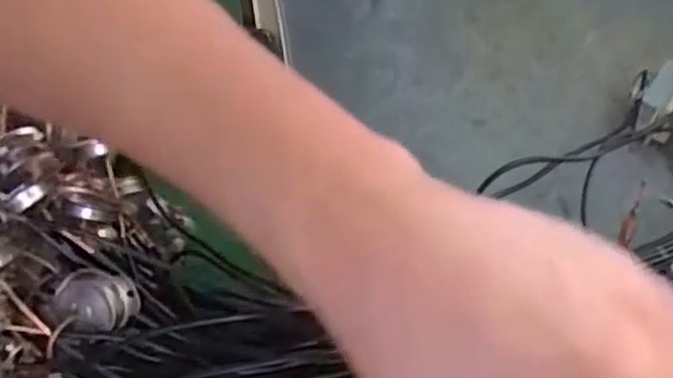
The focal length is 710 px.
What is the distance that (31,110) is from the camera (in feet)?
0.865

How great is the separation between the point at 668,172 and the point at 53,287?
31.0 centimetres

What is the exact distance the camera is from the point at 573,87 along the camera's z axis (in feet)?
1.303

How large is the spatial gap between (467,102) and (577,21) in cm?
10.5

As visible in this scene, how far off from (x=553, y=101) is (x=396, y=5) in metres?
0.122

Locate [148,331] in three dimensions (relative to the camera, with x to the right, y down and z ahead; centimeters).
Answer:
(-7.1, 5.4, 28.2)

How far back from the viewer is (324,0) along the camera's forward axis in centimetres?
46.9

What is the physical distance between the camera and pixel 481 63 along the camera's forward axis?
0.421m

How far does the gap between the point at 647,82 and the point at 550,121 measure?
56 millimetres

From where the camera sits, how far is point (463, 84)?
0.406 meters

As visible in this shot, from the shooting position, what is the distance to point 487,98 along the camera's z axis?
1.322 feet

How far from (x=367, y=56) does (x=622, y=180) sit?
159 mm

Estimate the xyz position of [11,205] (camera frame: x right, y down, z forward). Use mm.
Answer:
(-112, 5, 258)

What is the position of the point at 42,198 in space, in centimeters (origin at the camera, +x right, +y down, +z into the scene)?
(-10.3, 0.3, 26.2)

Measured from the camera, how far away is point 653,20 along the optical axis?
44.0 centimetres

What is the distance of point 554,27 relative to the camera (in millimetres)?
436

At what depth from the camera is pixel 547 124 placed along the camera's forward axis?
38.1 cm

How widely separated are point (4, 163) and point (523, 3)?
1.051 feet
